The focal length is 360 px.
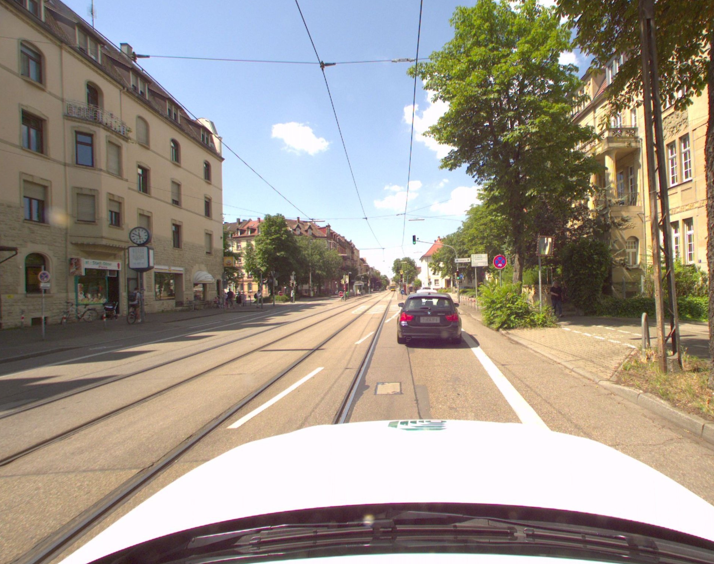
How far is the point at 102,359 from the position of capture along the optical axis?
10.4 meters

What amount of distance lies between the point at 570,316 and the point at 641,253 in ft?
27.1

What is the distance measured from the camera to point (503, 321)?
12542mm

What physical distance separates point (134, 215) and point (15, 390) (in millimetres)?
23184

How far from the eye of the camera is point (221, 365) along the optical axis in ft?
27.5

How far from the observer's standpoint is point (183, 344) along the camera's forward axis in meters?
12.5

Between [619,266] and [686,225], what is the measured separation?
6050 millimetres

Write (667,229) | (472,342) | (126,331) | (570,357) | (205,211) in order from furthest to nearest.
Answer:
(205,211), (126,331), (472,342), (570,357), (667,229)

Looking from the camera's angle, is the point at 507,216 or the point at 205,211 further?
the point at 205,211

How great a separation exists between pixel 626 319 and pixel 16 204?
90.3ft

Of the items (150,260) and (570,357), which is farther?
(150,260)

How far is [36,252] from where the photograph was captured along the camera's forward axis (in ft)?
67.6

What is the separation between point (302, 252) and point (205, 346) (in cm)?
5251

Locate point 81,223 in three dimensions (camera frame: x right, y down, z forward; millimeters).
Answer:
(-14827, -3154, 22557)

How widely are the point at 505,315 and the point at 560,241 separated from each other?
20.3ft

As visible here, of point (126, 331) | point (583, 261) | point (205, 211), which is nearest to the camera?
point (583, 261)

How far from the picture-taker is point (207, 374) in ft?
24.3

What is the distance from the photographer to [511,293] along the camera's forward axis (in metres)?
13.0

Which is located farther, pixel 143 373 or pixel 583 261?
pixel 583 261

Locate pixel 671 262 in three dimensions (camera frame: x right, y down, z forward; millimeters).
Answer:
(4808, -298, 4824)

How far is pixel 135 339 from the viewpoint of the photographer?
15501mm

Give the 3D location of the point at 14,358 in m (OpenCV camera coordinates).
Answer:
(-9.44, 2.15, 11.80)

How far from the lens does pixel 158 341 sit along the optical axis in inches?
561
